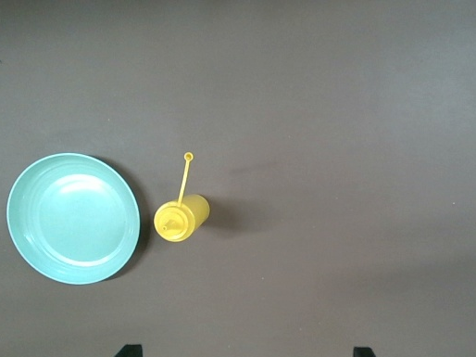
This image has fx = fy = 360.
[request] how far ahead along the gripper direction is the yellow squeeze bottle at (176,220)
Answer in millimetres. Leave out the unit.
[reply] 254
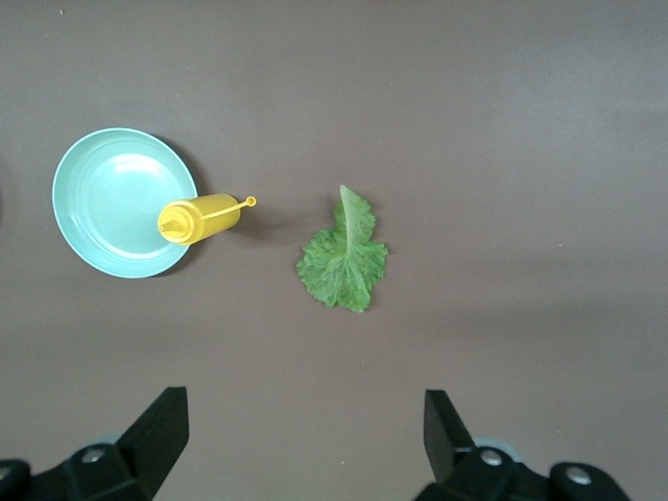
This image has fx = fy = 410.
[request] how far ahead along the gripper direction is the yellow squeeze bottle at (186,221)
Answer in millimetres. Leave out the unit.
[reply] 249
